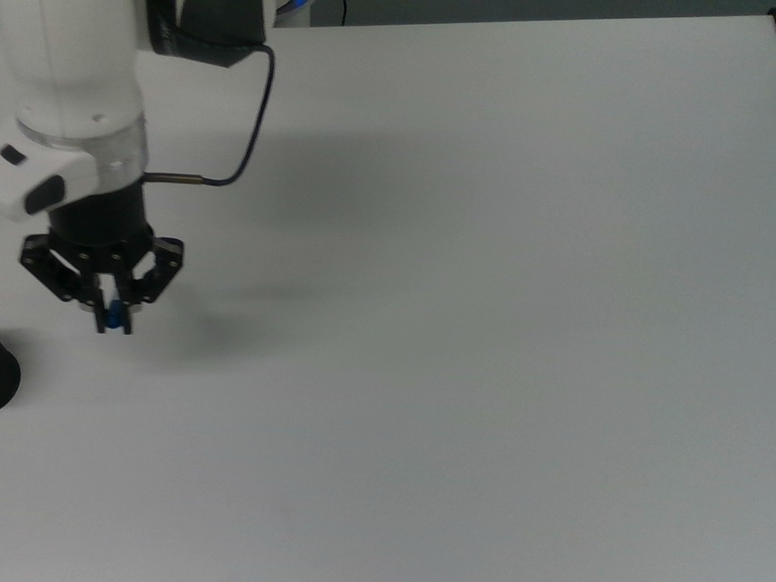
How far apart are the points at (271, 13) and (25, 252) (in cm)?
27.2
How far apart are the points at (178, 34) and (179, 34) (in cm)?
0.1
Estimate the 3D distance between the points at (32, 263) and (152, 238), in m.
0.099
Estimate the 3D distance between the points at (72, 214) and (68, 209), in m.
0.005
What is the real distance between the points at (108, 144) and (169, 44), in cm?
9.3
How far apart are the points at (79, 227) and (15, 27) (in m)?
0.158
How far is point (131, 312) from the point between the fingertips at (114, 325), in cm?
3.1
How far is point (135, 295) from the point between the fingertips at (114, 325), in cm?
5.3
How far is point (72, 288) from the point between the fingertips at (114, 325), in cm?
6.1
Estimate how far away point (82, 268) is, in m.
0.648
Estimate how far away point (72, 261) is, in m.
0.653
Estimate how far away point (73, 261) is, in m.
0.651
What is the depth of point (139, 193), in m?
0.604
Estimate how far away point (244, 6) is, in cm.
54.6
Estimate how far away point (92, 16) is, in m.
0.475
